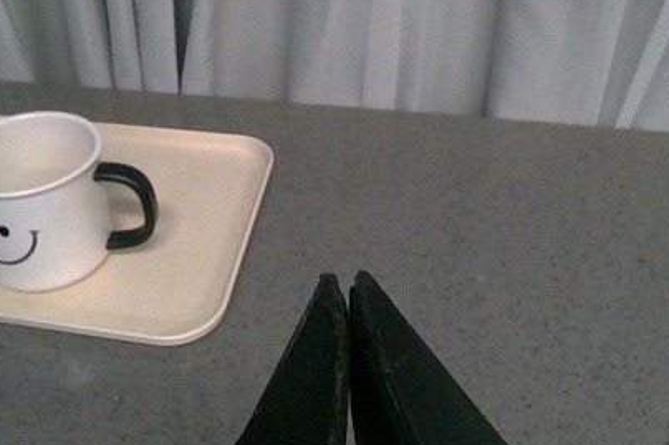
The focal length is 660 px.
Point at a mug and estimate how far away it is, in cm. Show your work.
Location: (25, 174)
Edge pixels: (20, 114), (88, 274)
Span in pixels = sqrt((88 - 20)^2 + (274 - 114)^2) = 174 px
Actual span: about 11.4 cm
Depth = focal length * actual span / span in pixels = 660 * 11.4 / 174 = 43.2 cm
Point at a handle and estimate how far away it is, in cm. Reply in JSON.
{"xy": [111, 171], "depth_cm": 40.2}
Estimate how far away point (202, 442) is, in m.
0.333
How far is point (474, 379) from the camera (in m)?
0.363
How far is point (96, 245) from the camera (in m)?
0.423
